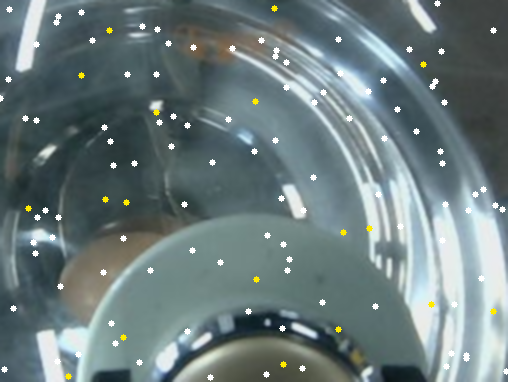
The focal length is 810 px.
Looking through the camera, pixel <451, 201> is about 0.261 m away.
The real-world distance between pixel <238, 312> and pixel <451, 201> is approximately 0.130 m.
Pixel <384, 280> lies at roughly 0.170 m from the camera.
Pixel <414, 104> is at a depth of 0.247 m.
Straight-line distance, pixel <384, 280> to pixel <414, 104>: 0.092 m.
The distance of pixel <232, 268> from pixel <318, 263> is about 0.018 m.
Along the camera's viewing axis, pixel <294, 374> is 0.143 m out.
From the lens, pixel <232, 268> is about 0.158 m away.
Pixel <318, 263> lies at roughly 0.164 m from the camera.
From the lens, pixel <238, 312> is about 0.150 m away.
